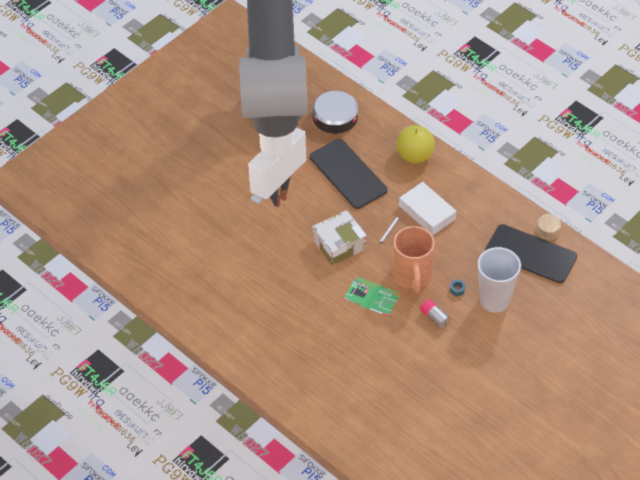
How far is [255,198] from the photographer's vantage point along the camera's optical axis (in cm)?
261.3

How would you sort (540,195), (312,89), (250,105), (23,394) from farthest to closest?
(540,195), (23,394), (312,89), (250,105)

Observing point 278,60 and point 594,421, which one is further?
point 594,421

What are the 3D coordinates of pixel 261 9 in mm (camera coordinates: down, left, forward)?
(-342, 87, 2522)

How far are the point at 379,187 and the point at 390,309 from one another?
0.874 ft

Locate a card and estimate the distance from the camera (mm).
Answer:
(372, 296), 2959 mm

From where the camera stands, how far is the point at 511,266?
290.2cm

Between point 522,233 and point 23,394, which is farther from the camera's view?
point 23,394

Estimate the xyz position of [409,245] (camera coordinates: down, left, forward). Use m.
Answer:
(0.010, -0.157, 2.980)

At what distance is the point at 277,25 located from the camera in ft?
8.246

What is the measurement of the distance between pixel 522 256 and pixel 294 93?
695 mm

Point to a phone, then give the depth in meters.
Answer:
(535, 253), 3.002 meters

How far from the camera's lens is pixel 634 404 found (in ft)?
9.256

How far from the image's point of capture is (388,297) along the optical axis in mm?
2957

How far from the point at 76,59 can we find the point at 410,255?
1751 millimetres

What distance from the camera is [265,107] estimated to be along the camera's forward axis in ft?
8.172

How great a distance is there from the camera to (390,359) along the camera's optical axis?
2.880 metres

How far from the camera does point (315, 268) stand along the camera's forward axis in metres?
2.998

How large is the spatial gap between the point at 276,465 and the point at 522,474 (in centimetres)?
108.0
